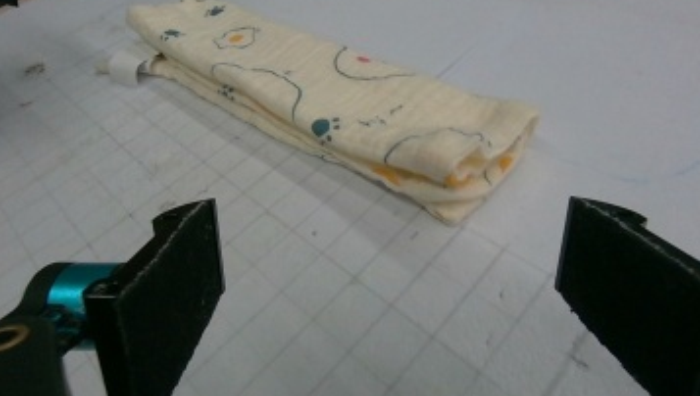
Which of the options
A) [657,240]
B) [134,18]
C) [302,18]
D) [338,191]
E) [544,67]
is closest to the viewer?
[657,240]

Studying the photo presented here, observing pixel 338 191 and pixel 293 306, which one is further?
pixel 338 191

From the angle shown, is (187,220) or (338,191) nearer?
(187,220)

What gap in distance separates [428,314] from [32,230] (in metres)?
0.21

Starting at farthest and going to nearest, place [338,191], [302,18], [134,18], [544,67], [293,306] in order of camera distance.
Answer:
[302,18] > [134,18] > [544,67] > [338,191] > [293,306]

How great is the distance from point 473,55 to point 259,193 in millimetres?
156

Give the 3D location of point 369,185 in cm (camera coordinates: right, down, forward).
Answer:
(0.9, -0.6, 20.5)

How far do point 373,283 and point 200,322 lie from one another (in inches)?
3.59

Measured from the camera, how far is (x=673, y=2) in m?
0.27

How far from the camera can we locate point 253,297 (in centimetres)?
17.4

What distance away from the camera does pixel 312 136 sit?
0.685 feet

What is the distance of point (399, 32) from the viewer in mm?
295

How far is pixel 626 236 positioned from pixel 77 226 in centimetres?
23.8

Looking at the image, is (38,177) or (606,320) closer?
(606,320)

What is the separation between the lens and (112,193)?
9.10 inches

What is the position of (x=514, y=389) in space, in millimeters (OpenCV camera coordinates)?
(53, 62, 137)

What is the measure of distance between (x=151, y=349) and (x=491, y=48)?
258mm

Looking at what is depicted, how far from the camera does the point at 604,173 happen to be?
0.19 metres

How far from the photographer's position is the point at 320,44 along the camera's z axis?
254 millimetres

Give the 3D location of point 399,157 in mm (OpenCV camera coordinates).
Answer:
(20, -16, 174)

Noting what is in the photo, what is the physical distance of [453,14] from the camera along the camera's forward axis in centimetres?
30.0

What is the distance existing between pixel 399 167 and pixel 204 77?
0.522 ft

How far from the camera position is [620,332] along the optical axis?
3.16 inches
